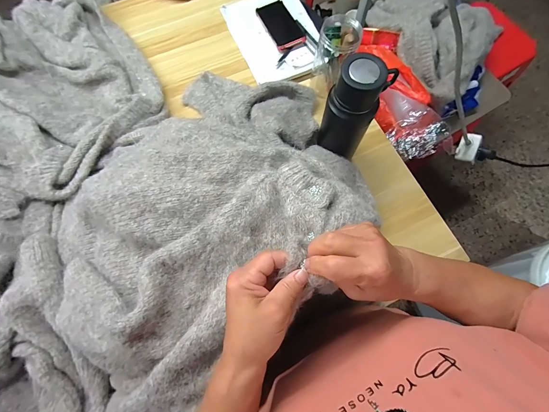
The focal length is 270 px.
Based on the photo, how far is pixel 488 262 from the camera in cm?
117.7

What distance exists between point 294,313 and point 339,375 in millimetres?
71

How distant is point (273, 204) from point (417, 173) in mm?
1174

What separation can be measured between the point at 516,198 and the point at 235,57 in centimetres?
141.6

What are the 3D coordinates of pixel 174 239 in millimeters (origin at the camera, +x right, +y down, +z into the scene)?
(-128, 43, 349)

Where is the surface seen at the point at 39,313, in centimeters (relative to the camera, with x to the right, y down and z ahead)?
(-35.1, 16.1, 40.9)

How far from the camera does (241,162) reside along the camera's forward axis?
370mm

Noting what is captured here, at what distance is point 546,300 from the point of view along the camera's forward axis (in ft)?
0.83

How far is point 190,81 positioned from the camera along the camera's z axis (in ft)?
2.17

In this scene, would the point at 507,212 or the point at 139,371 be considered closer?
the point at 139,371

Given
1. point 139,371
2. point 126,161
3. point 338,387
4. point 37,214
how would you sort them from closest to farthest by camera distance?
point 338,387, point 139,371, point 126,161, point 37,214

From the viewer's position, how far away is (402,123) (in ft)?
2.07

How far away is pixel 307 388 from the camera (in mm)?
263

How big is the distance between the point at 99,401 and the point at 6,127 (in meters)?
0.53

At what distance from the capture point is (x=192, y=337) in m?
0.31

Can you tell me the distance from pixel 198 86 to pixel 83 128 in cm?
26.4

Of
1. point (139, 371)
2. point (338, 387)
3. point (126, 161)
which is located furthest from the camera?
point (126, 161)

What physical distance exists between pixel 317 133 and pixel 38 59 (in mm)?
648

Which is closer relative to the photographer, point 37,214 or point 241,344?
point 241,344

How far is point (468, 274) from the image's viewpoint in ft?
0.92

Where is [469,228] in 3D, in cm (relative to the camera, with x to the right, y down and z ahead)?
(90.8, 10.3, 121.6)

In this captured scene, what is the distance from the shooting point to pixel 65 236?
18.48 inches

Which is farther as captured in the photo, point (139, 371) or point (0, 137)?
point (0, 137)
